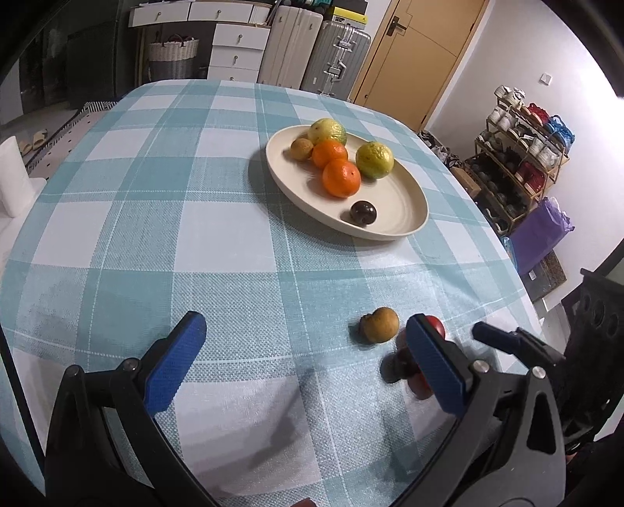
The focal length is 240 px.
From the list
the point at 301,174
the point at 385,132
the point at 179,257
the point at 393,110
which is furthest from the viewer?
the point at 393,110

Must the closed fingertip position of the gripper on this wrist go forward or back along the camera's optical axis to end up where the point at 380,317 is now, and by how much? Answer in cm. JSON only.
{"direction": "forward", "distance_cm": 2.3}

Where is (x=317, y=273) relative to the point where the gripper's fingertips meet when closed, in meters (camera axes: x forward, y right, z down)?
(0.058, 0.010, -0.012)

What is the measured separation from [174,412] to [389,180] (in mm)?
342

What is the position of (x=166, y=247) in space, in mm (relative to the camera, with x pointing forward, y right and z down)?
(162, -107, 2)

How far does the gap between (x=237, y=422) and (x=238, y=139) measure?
29.8 cm

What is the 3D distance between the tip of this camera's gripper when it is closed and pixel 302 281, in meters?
0.051

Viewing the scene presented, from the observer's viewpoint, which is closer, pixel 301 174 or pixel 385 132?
pixel 301 174

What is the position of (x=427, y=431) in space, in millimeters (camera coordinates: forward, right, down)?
(124, 93, 143)

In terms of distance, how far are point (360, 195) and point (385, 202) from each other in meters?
0.034

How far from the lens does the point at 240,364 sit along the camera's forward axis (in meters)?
0.130

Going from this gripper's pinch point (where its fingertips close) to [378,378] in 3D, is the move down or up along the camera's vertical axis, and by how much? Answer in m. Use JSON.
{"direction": "down", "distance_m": 0.061}

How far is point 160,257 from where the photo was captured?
15.5 cm

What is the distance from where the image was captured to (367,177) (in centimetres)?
29.8

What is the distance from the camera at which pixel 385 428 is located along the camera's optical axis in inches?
4.81

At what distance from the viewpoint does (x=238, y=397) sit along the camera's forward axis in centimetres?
11.7

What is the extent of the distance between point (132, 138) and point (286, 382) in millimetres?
326

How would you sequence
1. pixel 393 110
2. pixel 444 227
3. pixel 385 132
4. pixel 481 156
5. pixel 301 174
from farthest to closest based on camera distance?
pixel 393 110 > pixel 481 156 > pixel 385 132 > pixel 444 227 > pixel 301 174

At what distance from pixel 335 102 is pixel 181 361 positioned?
1.952 ft

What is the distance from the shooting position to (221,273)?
0.164 meters

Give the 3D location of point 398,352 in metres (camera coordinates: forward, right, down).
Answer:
(0.153, 0.068, 0.078)

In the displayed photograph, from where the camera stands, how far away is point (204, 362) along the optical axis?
0.405 feet

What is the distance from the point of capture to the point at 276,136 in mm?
256

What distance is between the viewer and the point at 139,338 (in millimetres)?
116

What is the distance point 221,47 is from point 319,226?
1.602 meters

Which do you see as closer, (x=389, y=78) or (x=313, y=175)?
(x=313, y=175)

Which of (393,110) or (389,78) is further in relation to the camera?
(393,110)
